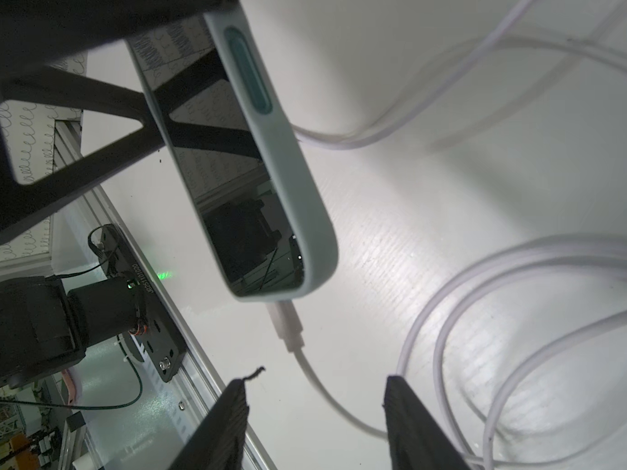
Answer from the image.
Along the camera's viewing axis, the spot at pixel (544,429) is 15 centimetres out.
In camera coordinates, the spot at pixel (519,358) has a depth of 15 centimetres.
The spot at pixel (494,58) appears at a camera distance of 13 centimetres.
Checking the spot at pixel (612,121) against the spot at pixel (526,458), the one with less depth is the spot at pixel (612,121).
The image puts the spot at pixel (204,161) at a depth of 12 centimetres.
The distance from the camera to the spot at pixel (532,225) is 14 centimetres.
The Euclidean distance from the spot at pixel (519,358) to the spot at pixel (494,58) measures 13 centimetres.
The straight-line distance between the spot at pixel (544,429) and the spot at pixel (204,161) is 19 centimetres.
